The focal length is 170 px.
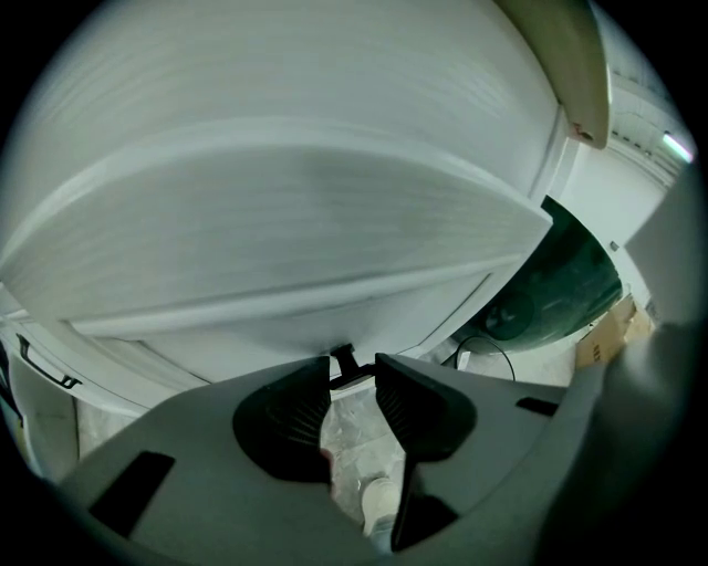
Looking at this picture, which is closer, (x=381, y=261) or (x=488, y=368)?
(x=381, y=261)

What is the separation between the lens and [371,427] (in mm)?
436

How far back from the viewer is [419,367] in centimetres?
7.3

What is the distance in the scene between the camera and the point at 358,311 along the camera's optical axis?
3.74 inches

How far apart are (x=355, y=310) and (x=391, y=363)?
0.116 feet

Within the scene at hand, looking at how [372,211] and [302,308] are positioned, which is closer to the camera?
[372,211]

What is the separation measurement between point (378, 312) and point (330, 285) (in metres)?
0.043

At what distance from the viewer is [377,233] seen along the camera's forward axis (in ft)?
0.202

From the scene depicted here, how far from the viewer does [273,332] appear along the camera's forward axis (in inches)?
3.18

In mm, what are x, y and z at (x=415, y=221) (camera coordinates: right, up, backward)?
(26, 24, -64)

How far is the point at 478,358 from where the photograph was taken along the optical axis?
618 mm

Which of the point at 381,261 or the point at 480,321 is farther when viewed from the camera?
the point at 480,321

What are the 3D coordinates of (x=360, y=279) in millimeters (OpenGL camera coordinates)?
(4, 0, -76)

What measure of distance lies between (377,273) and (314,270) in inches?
1.20

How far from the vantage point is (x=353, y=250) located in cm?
6.3

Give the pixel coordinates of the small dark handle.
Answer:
(342, 359)

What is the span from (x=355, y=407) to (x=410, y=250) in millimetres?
584

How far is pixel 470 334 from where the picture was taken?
520mm
